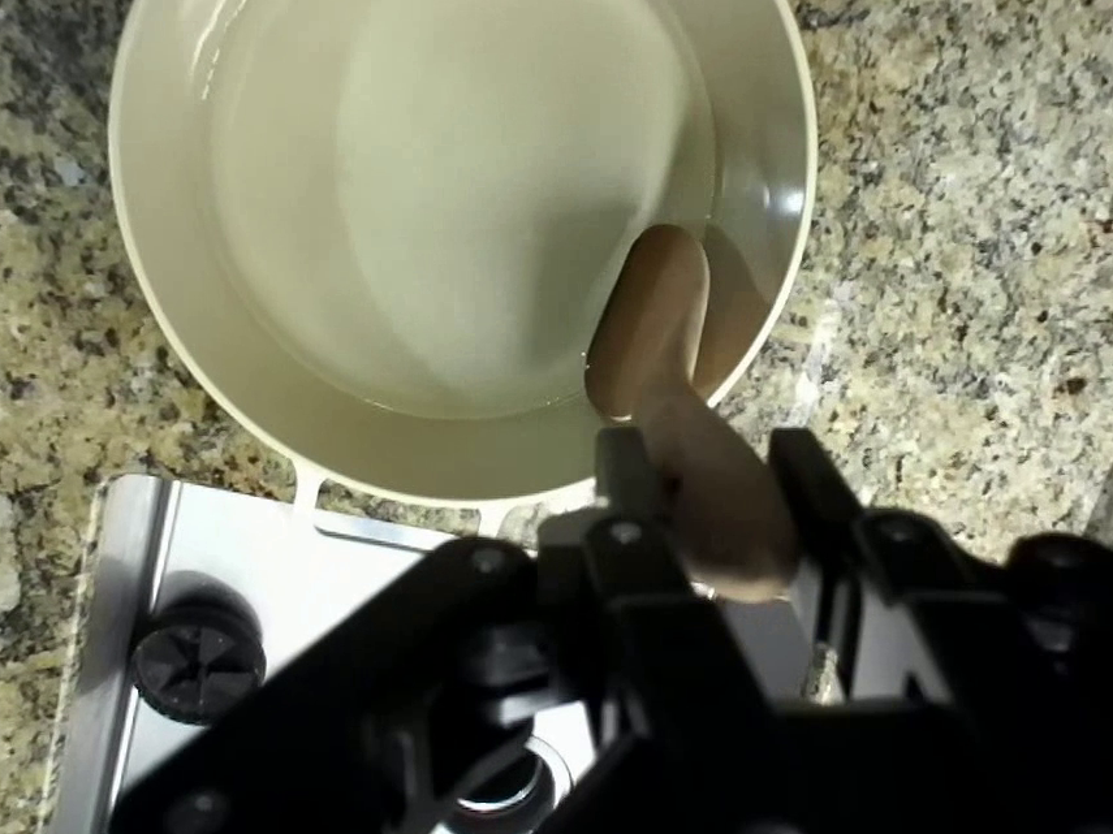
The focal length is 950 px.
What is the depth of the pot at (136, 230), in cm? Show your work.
Real span ≈ 24.3 cm
Opposite edges: (120, 228), (809, 228)
Span in the image = 809 - 120 = 689 px
Depth = focal length * real span / span in the image = 950 * 24.3 / 689 = 33.5 cm
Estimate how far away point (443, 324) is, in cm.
44.2
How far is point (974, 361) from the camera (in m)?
0.501
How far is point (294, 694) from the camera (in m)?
0.096
